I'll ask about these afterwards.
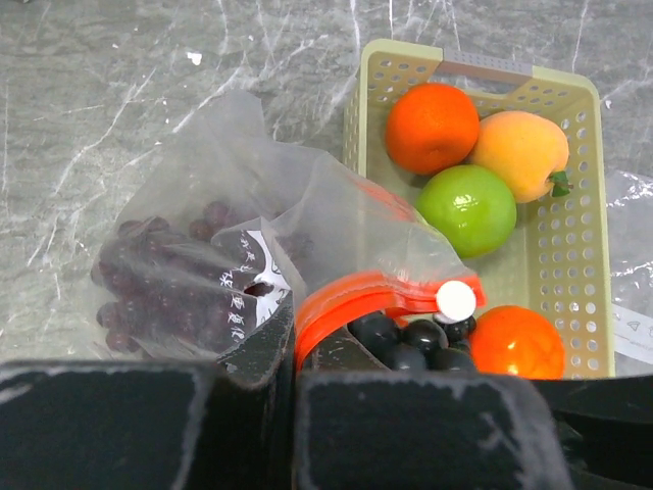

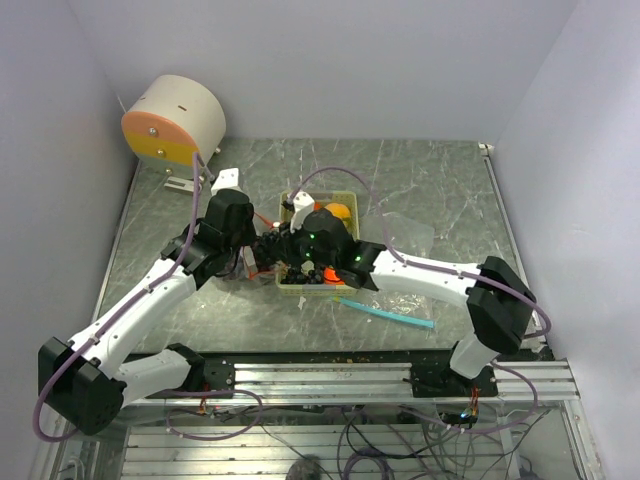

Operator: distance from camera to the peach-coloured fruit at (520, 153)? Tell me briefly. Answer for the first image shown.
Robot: Close to 320 mm.
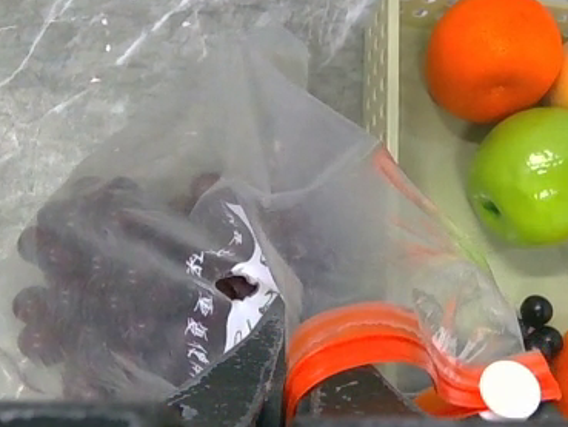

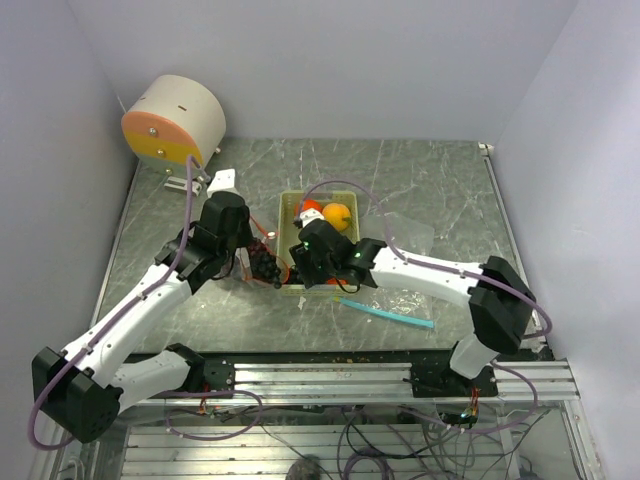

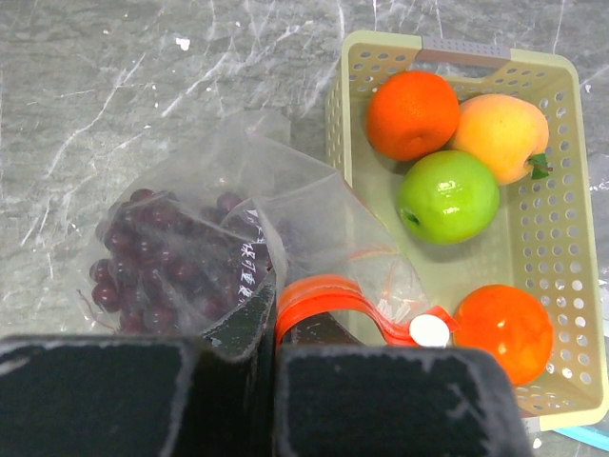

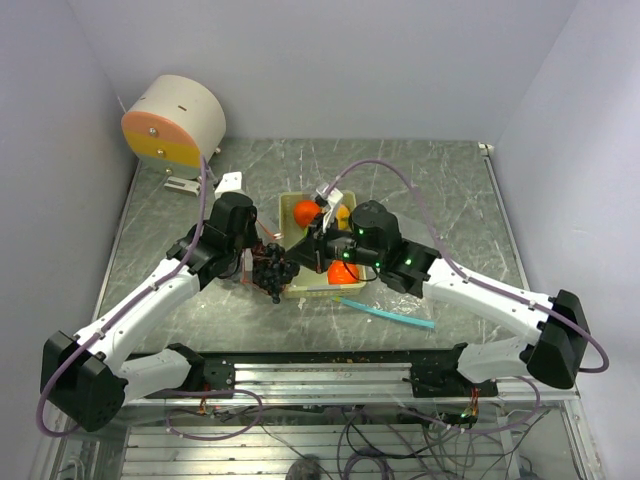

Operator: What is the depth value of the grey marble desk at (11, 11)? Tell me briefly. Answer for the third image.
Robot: Estimated at 350 mm.
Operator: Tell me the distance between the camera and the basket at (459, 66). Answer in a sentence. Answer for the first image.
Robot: The basket at (459, 66) sits about 306 mm away.
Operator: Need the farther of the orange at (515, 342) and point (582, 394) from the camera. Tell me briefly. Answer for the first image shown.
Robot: Looks like the orange at (515, 342).
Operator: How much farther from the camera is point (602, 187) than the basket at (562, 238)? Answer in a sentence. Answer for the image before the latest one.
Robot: Point (602, 187) sits 94 mm further back.
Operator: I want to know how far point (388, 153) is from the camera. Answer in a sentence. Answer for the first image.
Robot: It's 348 mm away.
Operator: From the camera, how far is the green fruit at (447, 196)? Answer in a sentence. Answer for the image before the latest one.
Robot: I'd say 287 mm.
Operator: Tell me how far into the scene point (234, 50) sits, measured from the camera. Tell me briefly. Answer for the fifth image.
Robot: Looks like 335 mm.
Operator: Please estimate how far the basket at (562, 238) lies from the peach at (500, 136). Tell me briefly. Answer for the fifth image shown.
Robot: About 104 mm apart.
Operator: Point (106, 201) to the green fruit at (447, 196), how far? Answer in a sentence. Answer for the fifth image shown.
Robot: My estimate is 272 mm.
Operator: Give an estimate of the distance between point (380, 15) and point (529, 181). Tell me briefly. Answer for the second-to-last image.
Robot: Just about 219 mm.
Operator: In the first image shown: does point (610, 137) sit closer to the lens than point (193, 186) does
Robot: No.
